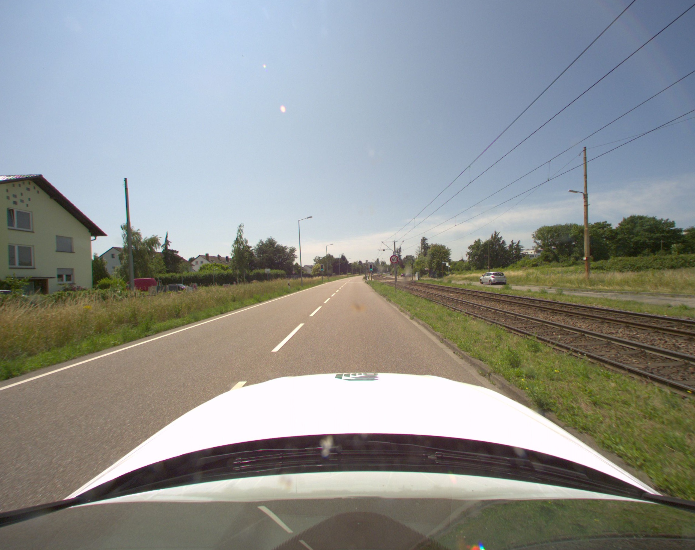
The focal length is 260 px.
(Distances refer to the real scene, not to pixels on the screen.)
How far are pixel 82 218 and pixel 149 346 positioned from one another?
91.0ft

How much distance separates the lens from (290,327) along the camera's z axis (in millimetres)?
7483

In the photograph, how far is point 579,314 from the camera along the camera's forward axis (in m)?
9.38

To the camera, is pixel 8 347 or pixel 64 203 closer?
pixel 8 347

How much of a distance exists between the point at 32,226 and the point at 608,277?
4384cm

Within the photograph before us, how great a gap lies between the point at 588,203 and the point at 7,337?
105ft

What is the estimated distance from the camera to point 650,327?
7082 millimetres

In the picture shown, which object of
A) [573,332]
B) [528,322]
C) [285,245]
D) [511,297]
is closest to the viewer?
[573,332]

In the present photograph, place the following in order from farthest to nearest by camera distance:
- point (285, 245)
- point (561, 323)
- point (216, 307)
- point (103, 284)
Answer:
point (285, 245) > point (103, 284) > point (216, 307) > point (561, 323)

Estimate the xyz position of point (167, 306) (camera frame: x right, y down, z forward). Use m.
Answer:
(-6.98, 1.21, 10.46)

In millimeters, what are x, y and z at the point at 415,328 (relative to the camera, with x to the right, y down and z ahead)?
(1786, 1380, 6857)

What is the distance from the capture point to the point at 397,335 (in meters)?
6.27

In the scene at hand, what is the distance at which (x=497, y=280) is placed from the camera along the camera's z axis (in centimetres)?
2935

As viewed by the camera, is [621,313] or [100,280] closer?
[621,313]

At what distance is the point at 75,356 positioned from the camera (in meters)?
5.47

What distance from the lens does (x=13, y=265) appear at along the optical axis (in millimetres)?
19715

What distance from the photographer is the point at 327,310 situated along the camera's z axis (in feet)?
36.1

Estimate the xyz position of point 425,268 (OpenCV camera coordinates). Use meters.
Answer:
(21.53, -1.68, 72.37)

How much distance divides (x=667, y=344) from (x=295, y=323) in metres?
8.96

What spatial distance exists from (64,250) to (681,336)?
3685cm

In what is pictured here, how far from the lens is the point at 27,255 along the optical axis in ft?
68.9

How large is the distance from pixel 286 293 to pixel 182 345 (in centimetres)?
1560
